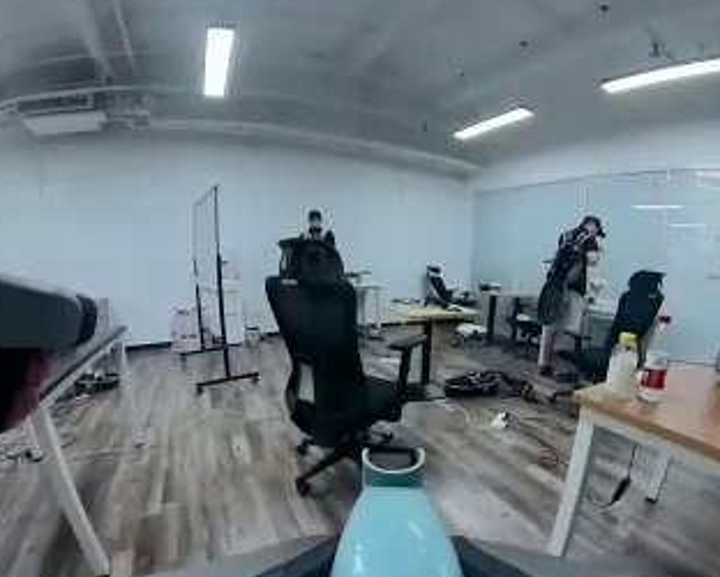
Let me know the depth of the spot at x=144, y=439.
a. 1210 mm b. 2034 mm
b. 2034 mm
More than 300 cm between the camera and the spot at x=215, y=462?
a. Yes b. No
b. No
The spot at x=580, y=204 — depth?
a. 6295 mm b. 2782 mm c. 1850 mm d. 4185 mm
d. 4185 mm
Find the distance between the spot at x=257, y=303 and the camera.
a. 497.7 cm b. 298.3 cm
a. 497.7 cm
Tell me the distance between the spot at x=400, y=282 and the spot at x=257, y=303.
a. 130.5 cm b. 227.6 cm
b. 227.6 cm
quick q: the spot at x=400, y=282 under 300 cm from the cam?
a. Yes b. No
b. No
